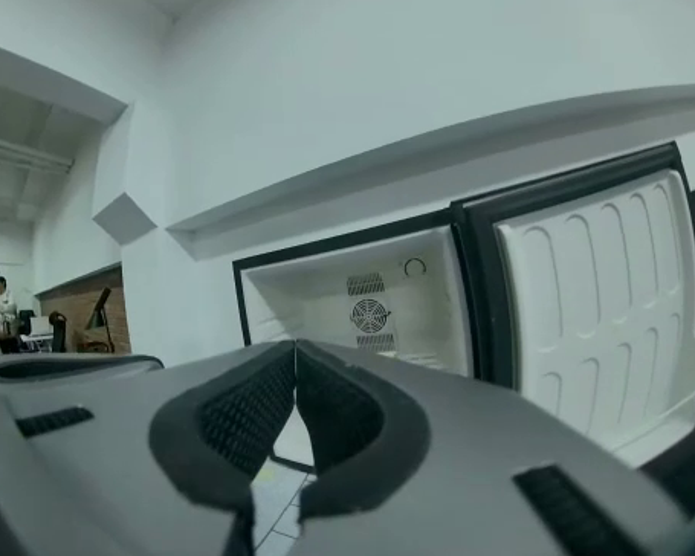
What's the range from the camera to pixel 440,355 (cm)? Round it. 51
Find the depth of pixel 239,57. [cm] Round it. 59
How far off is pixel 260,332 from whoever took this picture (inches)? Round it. 17
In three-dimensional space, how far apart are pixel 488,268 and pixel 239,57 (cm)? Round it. 109
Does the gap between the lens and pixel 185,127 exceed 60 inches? no
